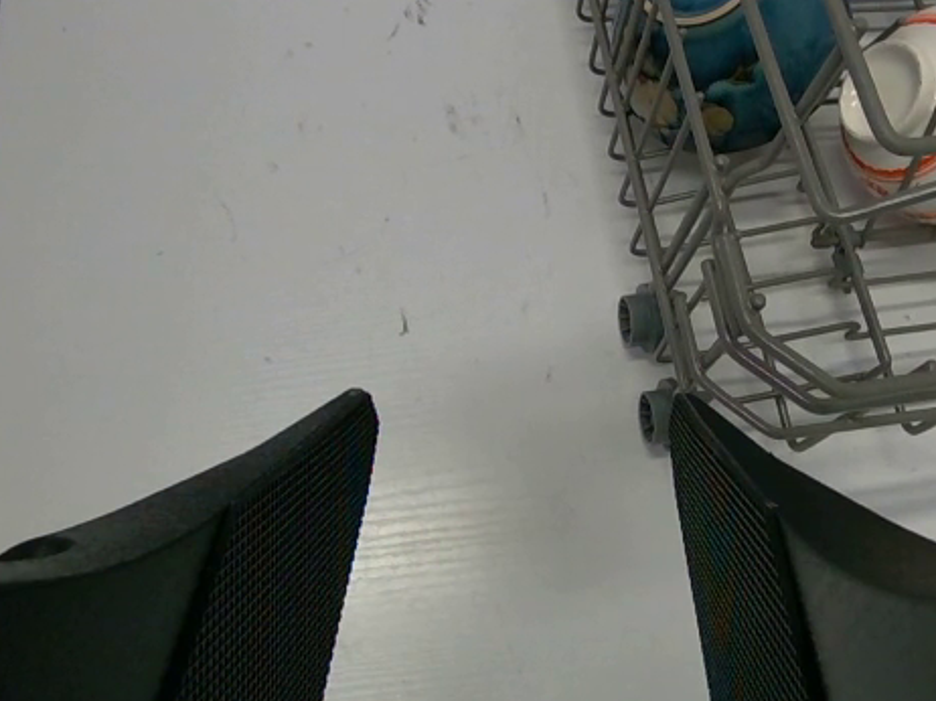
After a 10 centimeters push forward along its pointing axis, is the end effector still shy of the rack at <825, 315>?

Yes.

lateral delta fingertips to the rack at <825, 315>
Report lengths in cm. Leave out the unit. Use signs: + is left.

-15

